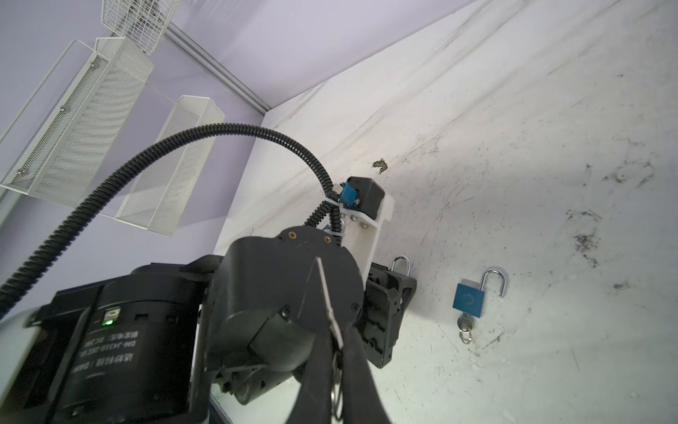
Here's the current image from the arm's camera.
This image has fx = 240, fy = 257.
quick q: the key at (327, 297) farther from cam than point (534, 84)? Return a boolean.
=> False
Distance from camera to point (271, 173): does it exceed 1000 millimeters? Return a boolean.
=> False
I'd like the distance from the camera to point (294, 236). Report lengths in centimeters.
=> 12.8
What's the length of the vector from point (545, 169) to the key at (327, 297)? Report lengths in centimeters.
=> 26.9
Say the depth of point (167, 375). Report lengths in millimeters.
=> 123
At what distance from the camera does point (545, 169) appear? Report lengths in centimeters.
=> 24.6
